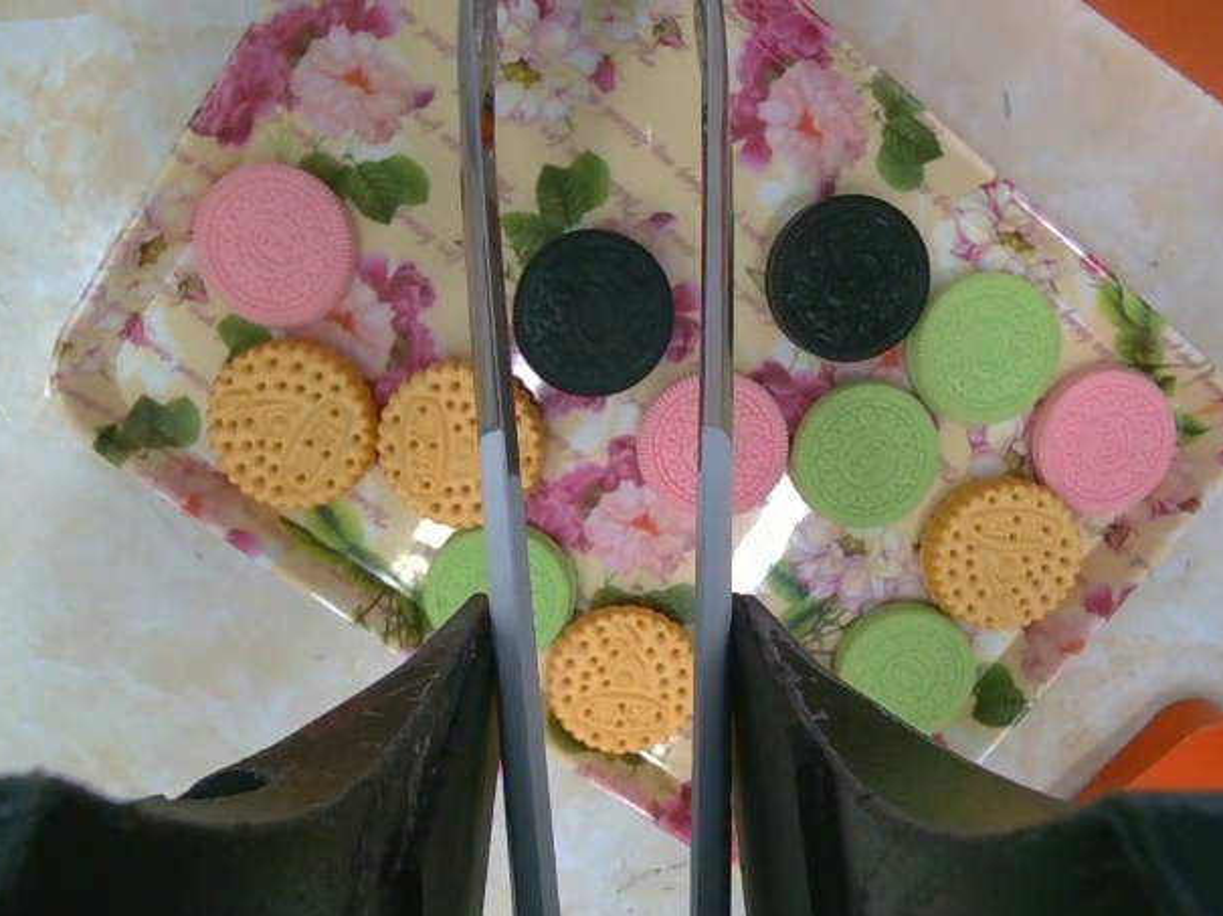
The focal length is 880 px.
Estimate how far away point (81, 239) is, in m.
0.249
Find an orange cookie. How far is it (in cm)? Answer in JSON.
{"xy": [621, 648], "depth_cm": 26.5}
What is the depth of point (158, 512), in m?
0.267
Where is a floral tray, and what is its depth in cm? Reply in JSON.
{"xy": [330, 100], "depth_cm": 24.2}
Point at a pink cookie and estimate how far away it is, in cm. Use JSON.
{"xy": [269, 233], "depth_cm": 24.1}
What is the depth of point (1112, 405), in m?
0.262
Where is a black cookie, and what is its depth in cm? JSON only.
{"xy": [848, 261], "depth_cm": 24.3}
